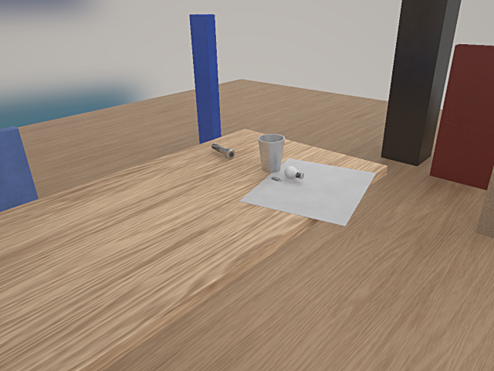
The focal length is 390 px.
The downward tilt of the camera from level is 26 deg.
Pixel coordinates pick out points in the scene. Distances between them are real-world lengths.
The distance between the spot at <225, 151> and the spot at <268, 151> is 174 millimetres.
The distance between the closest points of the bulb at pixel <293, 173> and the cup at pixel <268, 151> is 35 millimetres.
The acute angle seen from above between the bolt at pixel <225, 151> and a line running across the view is 55 deg.
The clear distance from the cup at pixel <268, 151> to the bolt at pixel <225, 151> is 109 millimetres.
